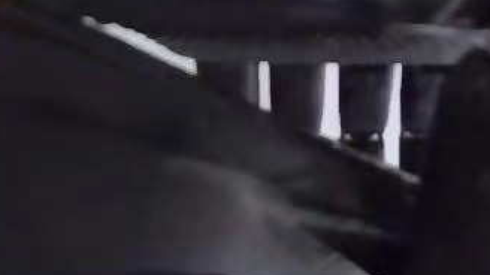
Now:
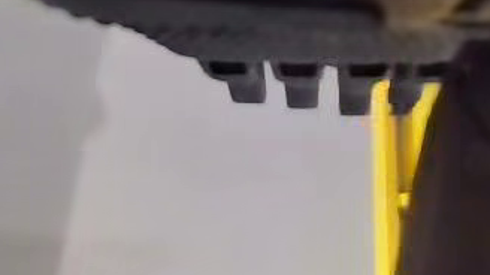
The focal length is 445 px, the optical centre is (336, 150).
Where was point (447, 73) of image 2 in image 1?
on the gripper
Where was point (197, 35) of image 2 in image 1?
on the gripper
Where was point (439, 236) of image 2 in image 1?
on the gripper
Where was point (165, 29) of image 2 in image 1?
on the gripper
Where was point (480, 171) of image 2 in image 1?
on the gripper
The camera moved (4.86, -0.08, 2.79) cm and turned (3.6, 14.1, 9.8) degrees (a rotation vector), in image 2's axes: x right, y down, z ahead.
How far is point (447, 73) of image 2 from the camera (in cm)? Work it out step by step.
In image 1: it moves with the camera, so can't triangulate
Depth ~ 6.2 cm
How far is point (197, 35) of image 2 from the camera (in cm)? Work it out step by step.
In image 1: it moves with the camera, so can't triangulate
Depth ~ 6.6 cm
